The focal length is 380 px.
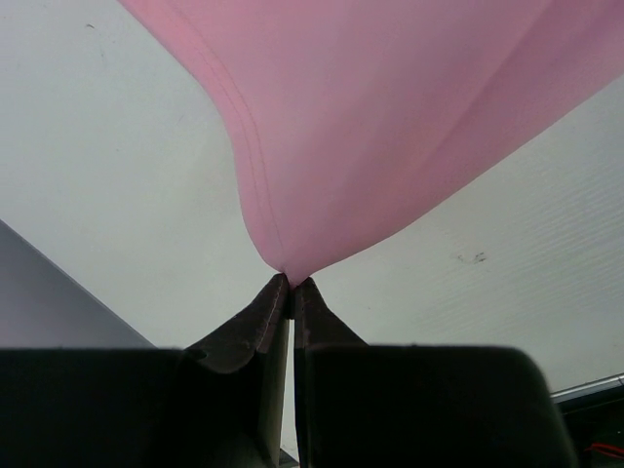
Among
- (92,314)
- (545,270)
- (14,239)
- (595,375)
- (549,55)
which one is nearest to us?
(549,55)

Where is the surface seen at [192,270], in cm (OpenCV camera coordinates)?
(-9.0, 2.4, 29.8)

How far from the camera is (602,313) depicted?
24.1 cm

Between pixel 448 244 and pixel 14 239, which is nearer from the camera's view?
pixel 448 244

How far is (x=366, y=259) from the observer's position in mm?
258

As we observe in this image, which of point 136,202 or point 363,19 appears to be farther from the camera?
point 136,202

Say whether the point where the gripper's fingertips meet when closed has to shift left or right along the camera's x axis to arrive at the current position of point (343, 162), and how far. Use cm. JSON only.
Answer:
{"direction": "right", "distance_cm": 2.5}

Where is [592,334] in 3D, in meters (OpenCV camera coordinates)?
(0.189, 0.063, 0.250)

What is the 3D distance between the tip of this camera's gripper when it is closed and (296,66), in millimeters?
117

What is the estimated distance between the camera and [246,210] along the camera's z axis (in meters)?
0.251

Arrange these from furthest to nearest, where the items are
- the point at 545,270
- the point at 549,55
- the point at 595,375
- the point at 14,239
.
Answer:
the point at 14,239 > the point at 595,375 > the point at 545,270 > the point at 549,55

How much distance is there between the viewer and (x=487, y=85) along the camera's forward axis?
0.179 m

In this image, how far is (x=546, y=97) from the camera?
0.179 m

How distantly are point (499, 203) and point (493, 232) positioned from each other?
0.020 metres

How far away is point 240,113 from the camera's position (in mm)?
219

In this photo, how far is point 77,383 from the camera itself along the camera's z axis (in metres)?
0.032

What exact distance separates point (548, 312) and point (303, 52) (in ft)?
0.730

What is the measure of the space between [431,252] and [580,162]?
3.65 inches

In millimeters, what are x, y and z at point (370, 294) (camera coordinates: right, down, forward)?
(44, 39, 273)

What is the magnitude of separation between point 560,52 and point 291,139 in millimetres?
135

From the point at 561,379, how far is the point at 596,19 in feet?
0.776

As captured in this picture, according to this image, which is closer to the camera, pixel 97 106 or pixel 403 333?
pixel 97 106

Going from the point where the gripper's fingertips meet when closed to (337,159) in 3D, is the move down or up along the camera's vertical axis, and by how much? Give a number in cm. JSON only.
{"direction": "up", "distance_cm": 6.2}

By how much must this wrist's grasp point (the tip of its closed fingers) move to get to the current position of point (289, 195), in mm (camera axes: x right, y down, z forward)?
(-6, -44, 78)

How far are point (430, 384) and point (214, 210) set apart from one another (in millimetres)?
245

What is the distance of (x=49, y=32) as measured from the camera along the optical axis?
22.2 cm

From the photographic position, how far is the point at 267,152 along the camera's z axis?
0.741ft
